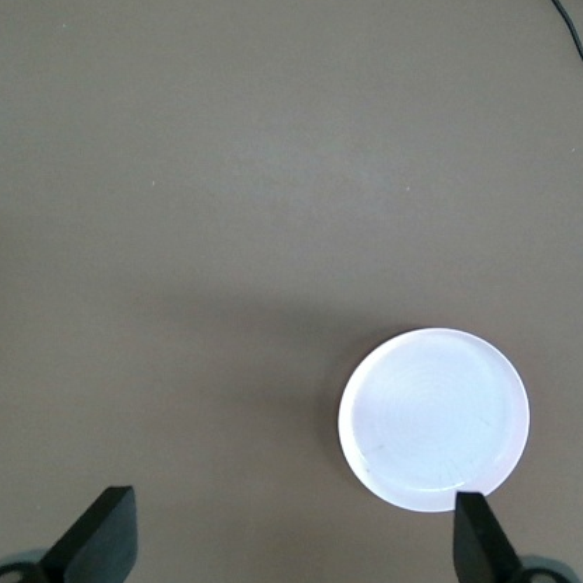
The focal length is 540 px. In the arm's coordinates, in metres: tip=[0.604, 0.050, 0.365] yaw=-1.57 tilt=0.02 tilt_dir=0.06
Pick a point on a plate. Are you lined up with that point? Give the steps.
Plate: at (433, 415)
Where the gripper would land: (321, 330)
Offset right in the picture ≈ 0.110 m
Offset up in the picture ≈ -0.085 m
Picture right, in the arm's axes = (cos(yaw), sin(yaw)) = (cos(-1.57), sin(-1.57)) = (0.001, -1.000)
Picture up, in the arm's axes = (-sin(yaw), cos(yaw)) = (1.000, 0.001)
Move = offset right × picture right + offset up × picture up = 0.110 × (0.001, -1.000) + (-0.085) × (1.000, 0.001) = (-0.085, -0.110) m
Goal = tip + move = (0.604, 0.050) + (-0.085, -0.110) = (0.519, -0.060) m
Distance to move = √((-0.085)² + (-0.110)²) = 0.139 m
Lined up (within 0.02 m)? 0.139 ≥ 0.02, so no
